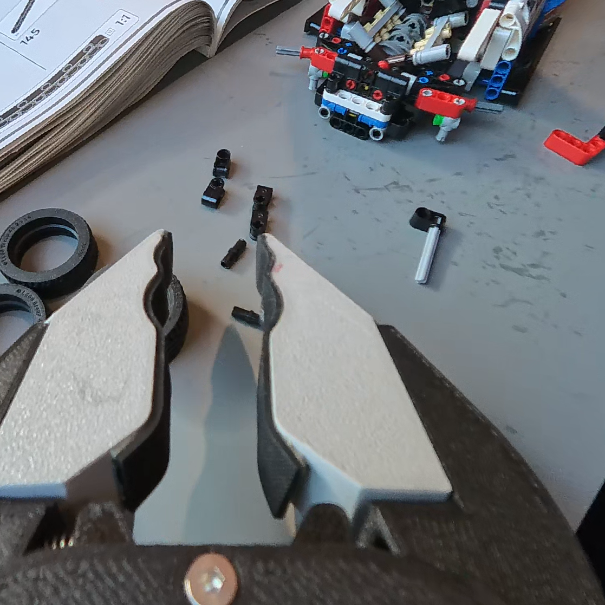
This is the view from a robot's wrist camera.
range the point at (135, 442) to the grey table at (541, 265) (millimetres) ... 213
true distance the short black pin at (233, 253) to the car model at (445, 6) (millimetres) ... 188
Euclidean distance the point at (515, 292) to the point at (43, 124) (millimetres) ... 238
